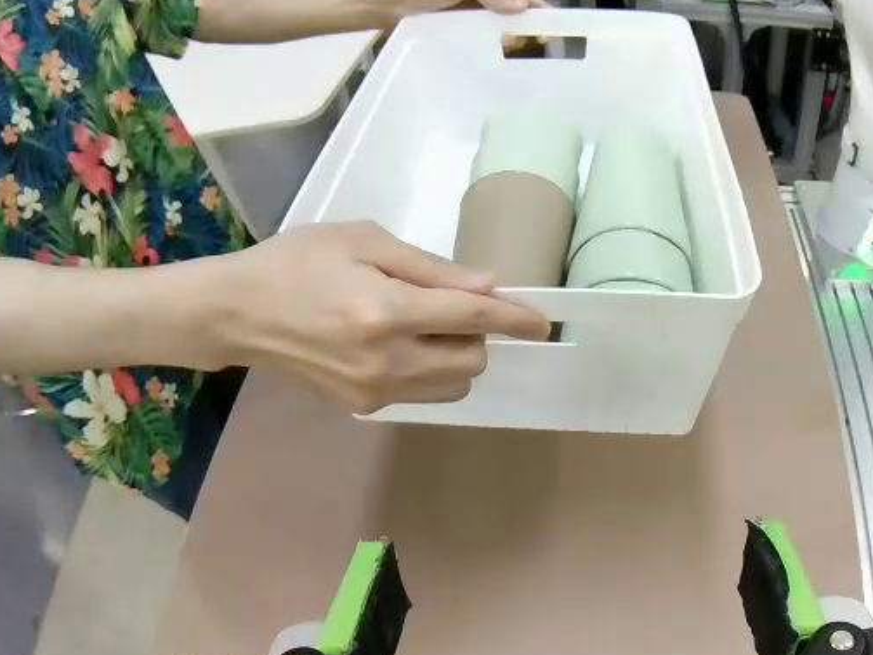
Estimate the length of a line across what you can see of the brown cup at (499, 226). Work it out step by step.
Actual size ≈ 7.7 cm
Endpoints: (460, 221), (570, 237)
Size in the image = sqrt((570 - 460)^2 + (237 - 221)^2) = 111 px
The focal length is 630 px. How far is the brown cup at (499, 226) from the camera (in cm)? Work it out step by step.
Depth = focal length * actual size / size in the image = 630 * 7.7 / 111 = 43.7 cm
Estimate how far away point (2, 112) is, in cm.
39.1
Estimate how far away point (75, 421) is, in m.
0.529
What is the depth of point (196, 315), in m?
0.267
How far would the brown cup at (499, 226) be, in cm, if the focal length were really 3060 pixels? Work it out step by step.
Depth = focal length * actual size / size in the image = 3060 * 7.7 / 111 = 212.3 cm
